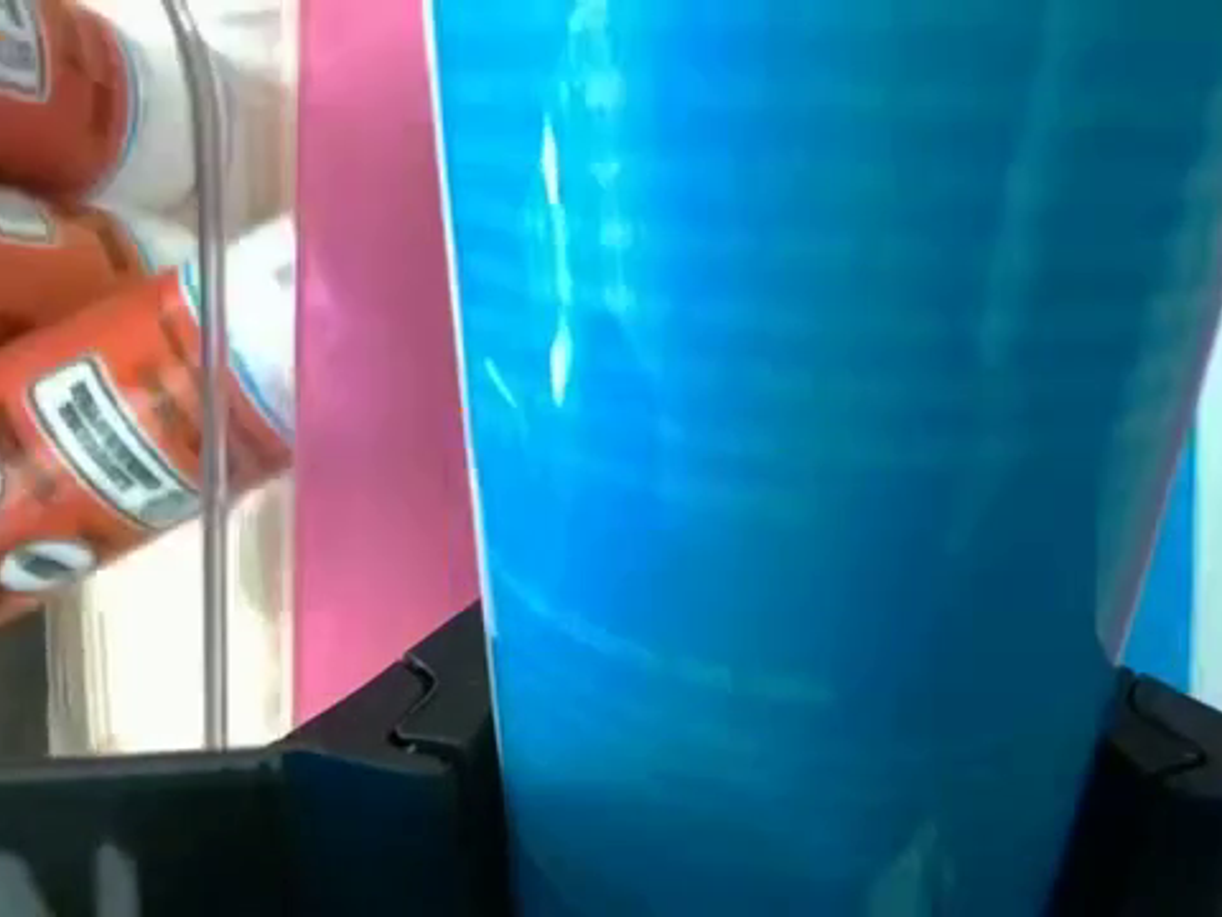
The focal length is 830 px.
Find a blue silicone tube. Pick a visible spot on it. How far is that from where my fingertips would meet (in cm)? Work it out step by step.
Where the fingertips would meet: at (769, 609), depth: about 11.0 cm
Blue silicone tube: at (849, 225), depth: about 4.3 cm
Forward = object depth - fingertip depth = 4.3 - 11.0 = -6.7 cm
Right of the fingertips: about -0.2 cm
Down from the fingertips: about -3.2 cm
Distance = sqrt(forward^2 + right^2 + down^2) = sqrt((-6.7)^2 + (-0.2)^2 + (-3.2)^2) = 7.4 cm
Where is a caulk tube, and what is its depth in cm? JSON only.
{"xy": [39, 449], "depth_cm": 15.2}
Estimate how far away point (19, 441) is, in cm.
15.2
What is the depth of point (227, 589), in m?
0.238
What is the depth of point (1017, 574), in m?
0.051
